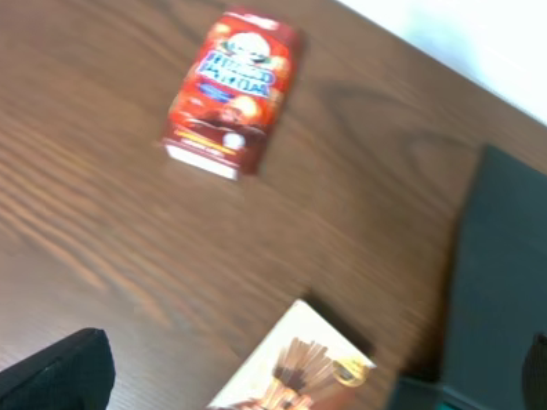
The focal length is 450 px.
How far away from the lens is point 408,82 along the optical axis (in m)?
0.441

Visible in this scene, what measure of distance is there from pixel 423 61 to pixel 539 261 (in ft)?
0.747

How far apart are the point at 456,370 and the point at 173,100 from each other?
0.320 metres

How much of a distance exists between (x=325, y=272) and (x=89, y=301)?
18.9 cm

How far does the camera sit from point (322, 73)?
433mm

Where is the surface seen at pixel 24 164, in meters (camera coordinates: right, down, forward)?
(-0.203, -0.033, 0.384)

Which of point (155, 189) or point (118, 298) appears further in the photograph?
point (155, 189)

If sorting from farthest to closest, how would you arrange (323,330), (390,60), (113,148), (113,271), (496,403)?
(390,60)
(113,148)
(113,271)
(323,330)
(496,403)

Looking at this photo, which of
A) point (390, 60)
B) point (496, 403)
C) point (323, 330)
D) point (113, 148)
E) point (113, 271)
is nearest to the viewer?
point (496, 403)

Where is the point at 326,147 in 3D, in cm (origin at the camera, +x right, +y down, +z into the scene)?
(5.0, -5.4, 41.4)

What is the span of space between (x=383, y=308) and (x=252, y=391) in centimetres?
13.0

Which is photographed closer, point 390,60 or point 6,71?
point 6,71

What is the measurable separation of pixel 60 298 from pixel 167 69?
8.47 inches

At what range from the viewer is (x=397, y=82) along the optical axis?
43.9 centimetres

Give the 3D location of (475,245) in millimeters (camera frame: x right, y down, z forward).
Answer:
(180, 36, 384)

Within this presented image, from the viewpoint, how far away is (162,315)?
36.5 centimetres

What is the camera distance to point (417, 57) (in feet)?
1.475

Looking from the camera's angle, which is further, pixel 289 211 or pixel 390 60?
pixel 390 60

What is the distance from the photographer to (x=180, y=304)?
36.8cm

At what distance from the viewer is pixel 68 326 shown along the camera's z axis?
1.172 feet

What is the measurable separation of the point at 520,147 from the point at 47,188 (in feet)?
1.445

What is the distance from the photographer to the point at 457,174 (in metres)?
0.420

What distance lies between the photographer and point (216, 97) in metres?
0.369
